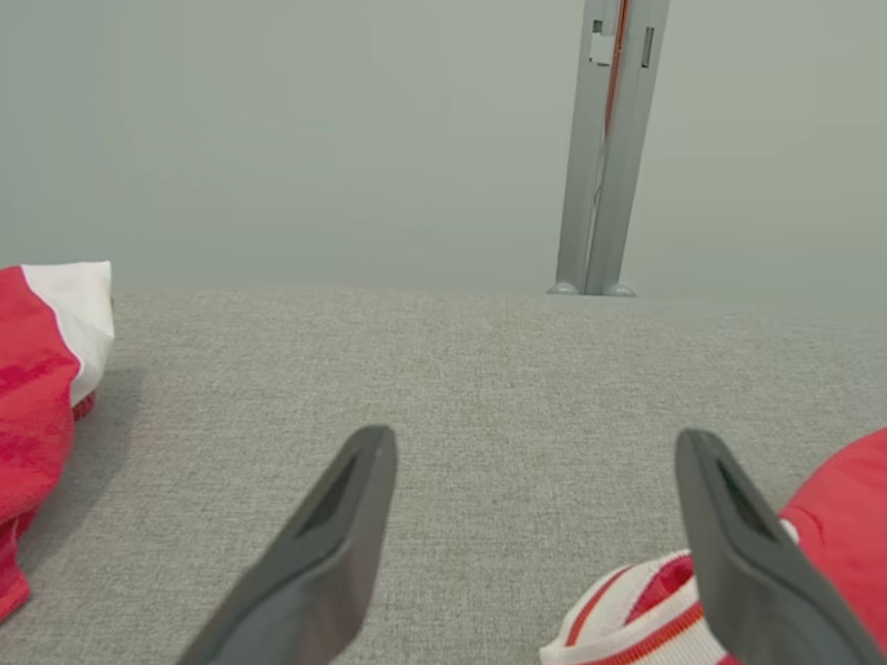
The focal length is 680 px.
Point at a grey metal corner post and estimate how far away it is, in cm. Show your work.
Pixel: (609, 50)
Opposite edges: (574, 109), (647, 117)
Span in pixels = √((647 - 574)² + (117 - 109)²) = 73 px
Actual span ≈ 7.3 cm
Depth = focal length · actual span / span in pixels = 680 · 7.3 / 73 = 68.0 cm
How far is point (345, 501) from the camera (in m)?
0.088
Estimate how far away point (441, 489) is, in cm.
25.8
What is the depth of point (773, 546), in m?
0.081
